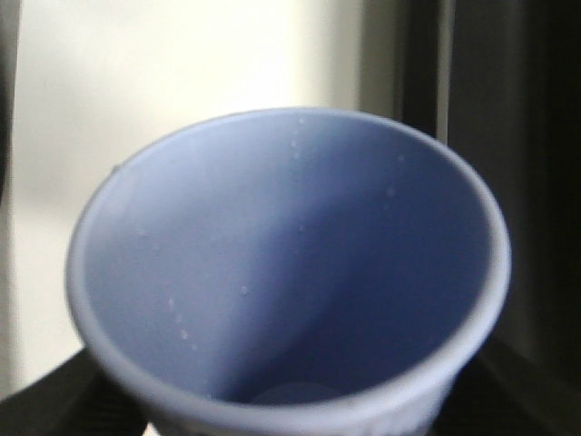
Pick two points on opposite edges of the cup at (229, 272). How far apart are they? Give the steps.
Actual span: about 8.3 cm
Edge pixels: (65, 272), (509, 272)
Span in pixels = 509 - 65 = 444 px
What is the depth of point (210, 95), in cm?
36.9
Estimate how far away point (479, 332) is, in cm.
7.5
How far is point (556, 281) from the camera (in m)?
0.305
